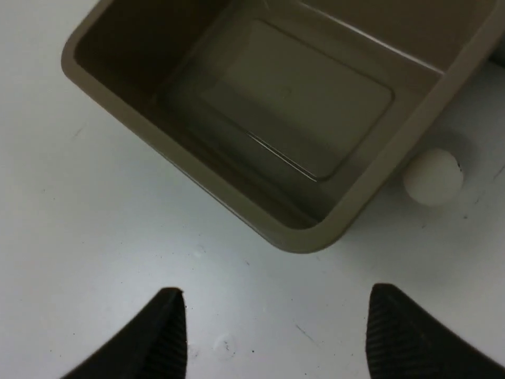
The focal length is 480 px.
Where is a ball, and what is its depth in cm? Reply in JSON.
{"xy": [433, 176], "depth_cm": 33.8}
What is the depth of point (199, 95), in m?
0.473
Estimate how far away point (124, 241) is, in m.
0.443
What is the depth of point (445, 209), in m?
0.360
